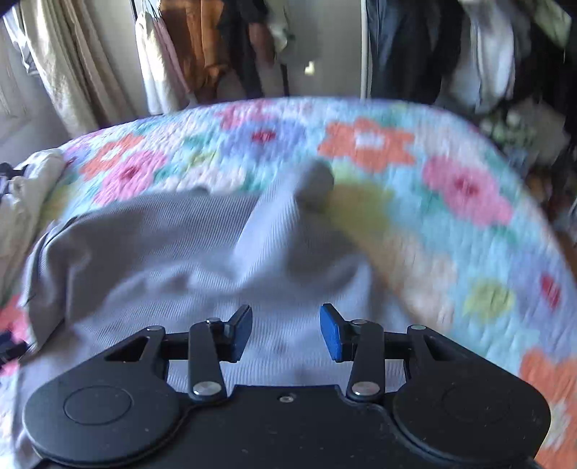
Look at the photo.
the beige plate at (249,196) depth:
Beige plate not visible.
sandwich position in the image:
Sandwich not found.
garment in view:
Yep.
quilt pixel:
(451,224)
